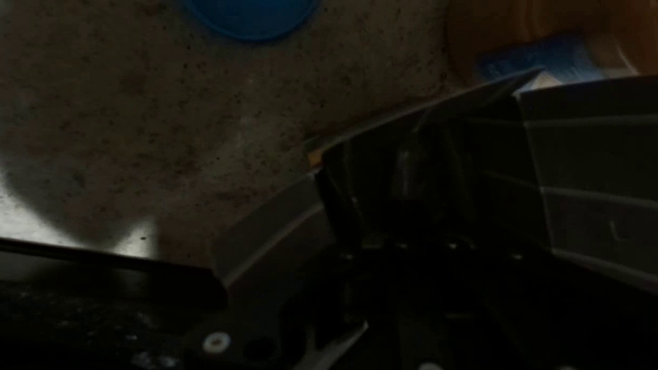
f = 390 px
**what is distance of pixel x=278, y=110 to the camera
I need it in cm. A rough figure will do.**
27 cm

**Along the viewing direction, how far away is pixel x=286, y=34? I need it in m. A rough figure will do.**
0.25 m

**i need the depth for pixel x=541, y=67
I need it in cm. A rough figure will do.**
17 cm

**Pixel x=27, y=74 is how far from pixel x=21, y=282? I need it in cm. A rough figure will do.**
13 cm

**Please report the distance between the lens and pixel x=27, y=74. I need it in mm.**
251 mm

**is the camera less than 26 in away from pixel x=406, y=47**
yep

